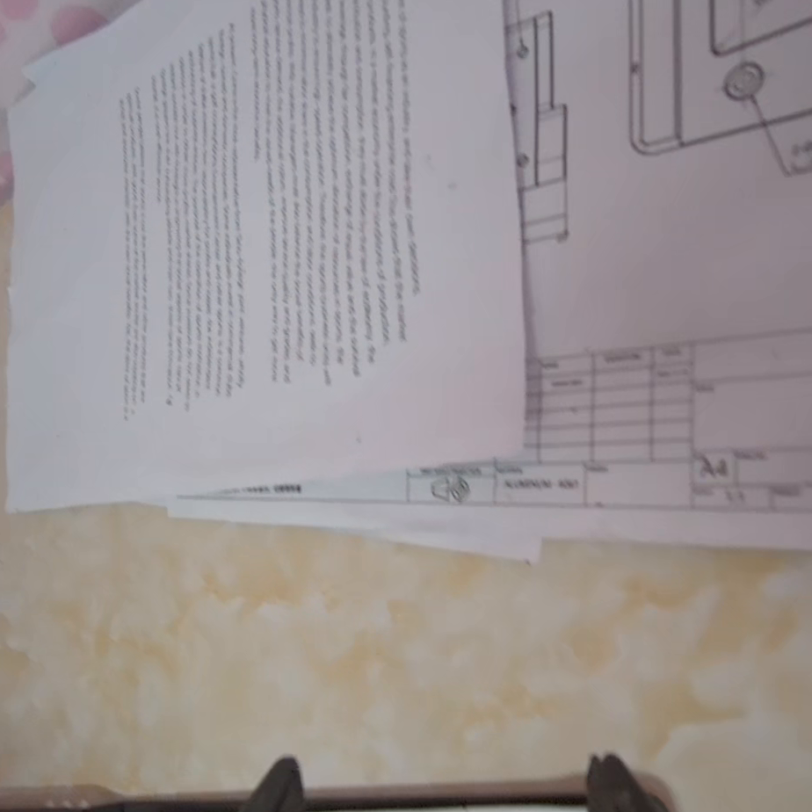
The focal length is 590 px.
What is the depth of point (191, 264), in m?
0.249
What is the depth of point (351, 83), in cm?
20.7
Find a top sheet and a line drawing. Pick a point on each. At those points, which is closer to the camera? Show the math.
Top sheet: pixel (267, 241), depth: about 22.7 cm
Line drawing: pixel (537, 112), depth: about 17.1 cm
Comparison: 17.1 < 22.7
Answer: line drawing
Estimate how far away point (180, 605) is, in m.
0.245
